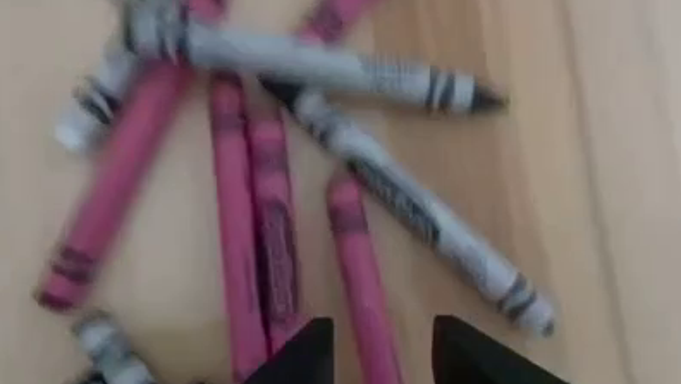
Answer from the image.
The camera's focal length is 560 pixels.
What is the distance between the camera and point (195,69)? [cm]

About 13.5 cm

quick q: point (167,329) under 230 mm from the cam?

Yes

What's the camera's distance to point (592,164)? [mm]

About 141 mm

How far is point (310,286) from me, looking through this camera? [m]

About 0.130 m

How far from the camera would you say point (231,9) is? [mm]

About 141 mm

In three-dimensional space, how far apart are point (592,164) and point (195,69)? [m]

About 0.100 m

